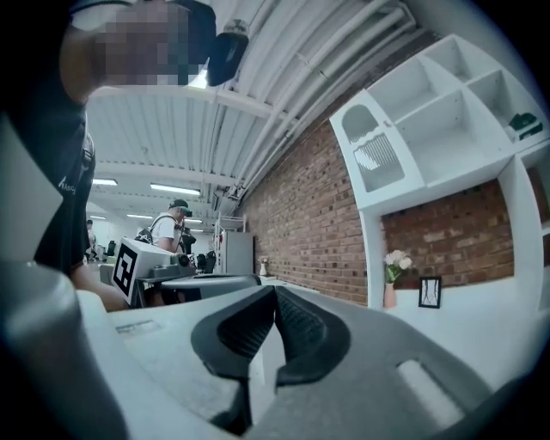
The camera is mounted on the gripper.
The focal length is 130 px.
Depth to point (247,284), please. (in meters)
Roughly 0.130 meters.
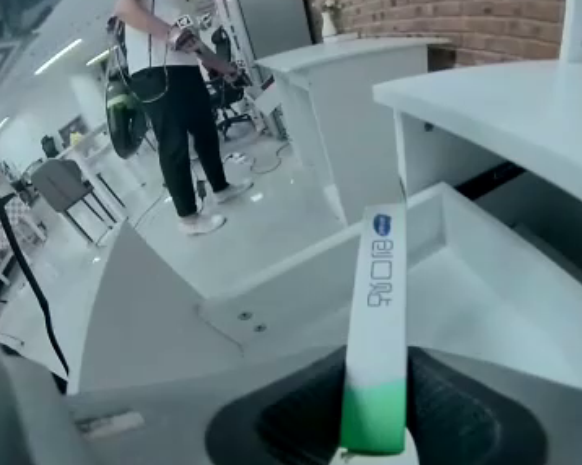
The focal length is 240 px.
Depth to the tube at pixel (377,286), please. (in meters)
Roughly 0.104 meters.
